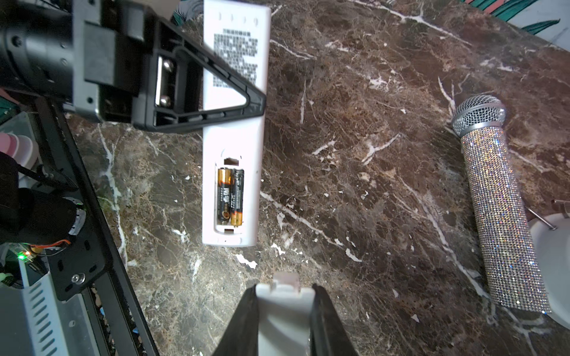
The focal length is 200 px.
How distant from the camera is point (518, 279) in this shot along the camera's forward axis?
0.193 meters

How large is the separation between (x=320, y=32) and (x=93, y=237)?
49.8 cm

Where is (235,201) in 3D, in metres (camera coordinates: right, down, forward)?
(-0.039, 0.014, 0.168)

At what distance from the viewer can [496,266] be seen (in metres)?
0.207

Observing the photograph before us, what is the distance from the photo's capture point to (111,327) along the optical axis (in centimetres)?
25.1

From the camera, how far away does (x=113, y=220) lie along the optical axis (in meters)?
0.300

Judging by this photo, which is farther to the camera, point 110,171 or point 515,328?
point 110,171

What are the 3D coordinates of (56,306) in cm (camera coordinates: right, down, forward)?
(-30.2, 15.2, 26.5)

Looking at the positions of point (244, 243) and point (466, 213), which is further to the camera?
point (466, 213)

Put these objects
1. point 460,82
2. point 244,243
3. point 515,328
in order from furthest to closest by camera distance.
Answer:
point 460,82, point 515,328, point 244,243

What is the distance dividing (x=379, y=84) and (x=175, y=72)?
12.32 inches

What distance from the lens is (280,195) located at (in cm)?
28.4

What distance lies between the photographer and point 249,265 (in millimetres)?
257

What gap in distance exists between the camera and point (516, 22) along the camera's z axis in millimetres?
362

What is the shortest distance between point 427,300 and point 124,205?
1.394ft

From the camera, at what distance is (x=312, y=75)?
0.350 m

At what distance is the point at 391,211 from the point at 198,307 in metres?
0.270

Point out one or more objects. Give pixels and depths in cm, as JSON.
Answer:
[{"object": "white battery cover", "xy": [283, 311], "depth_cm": 8.3}, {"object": "remote control", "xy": [233, 147], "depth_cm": 16.1}, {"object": "glittery microphone", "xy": [499, 216], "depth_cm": 21.3}]
